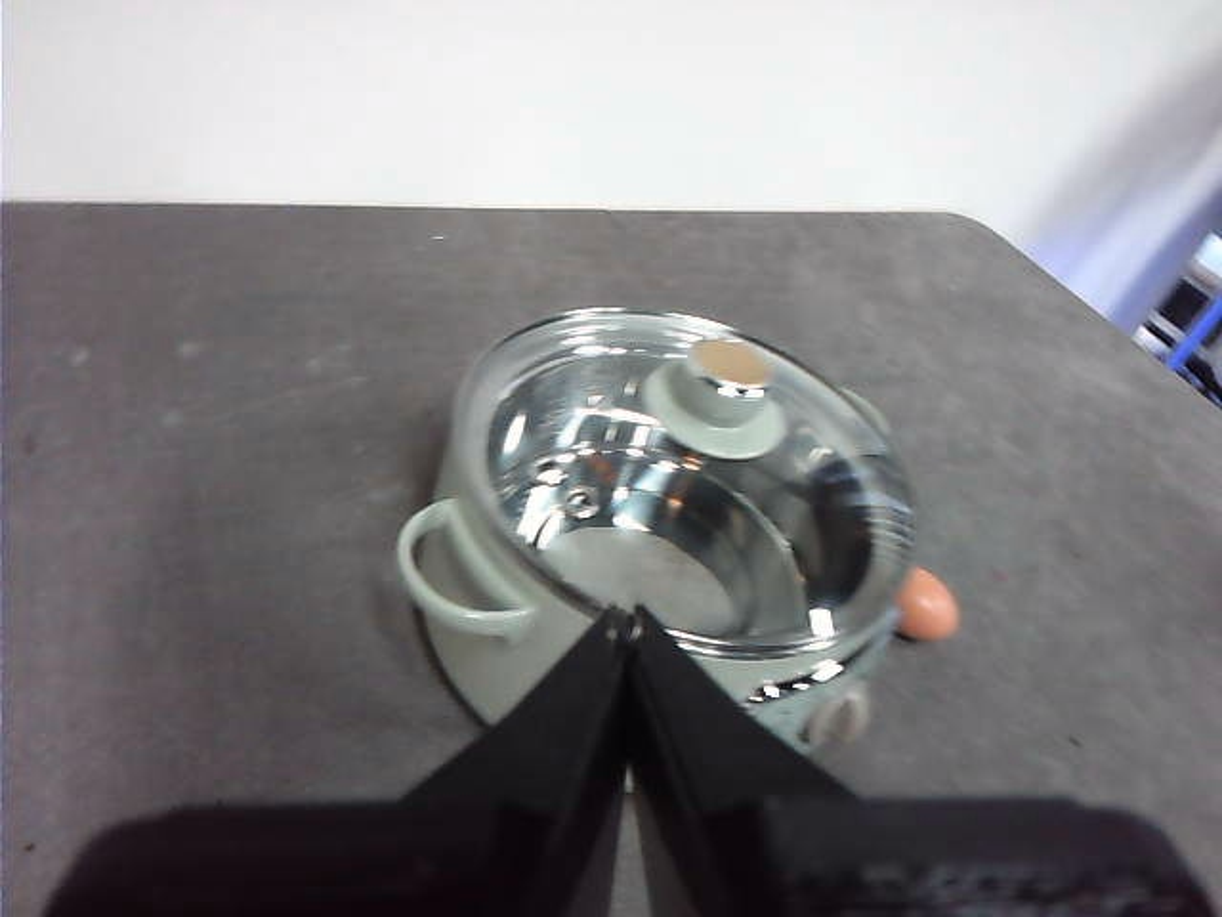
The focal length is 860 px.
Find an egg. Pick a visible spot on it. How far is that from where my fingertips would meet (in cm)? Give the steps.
Where the fingertips would meet: pixel (624, 635), depth ≈ 13.3 cm
Egg: pixel (927, 604), depth ≈ 54.9 cm
Forward = object depth - fingertip depth = 54.9 - 13.3 = 41.6 cm
Right of the fingertips ≈ 19.1 cm
Down from the fingertips ≈ 6.5 cm
Straight-line distance = sqrt(forward^2 + right^2 + down^2) = sqrt(41.6^2 + 19.1^2 + 6.5^2) = 46.2 cm
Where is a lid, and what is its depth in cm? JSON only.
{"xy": [690, 476], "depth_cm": 52.9}
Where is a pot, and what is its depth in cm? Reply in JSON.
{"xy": [480, 648], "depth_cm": 38.8}
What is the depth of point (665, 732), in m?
0.091
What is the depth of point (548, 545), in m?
0.529
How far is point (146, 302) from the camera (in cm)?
60.8
